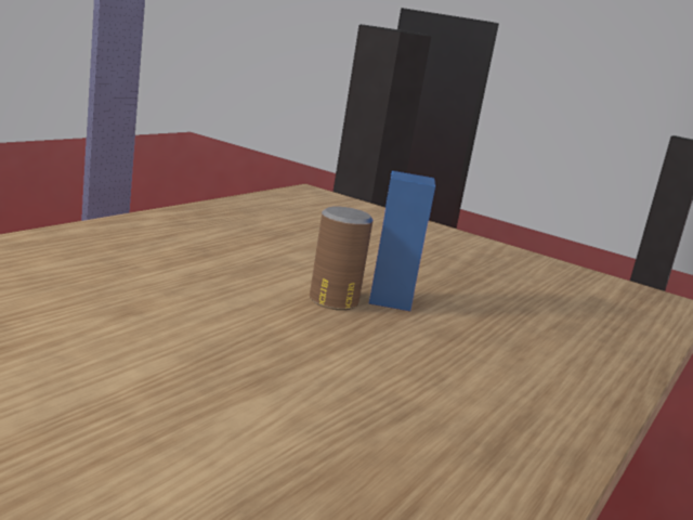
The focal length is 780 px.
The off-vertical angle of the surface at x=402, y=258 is 0°.
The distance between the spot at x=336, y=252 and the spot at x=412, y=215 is 11 cm.
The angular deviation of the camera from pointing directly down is 73°.
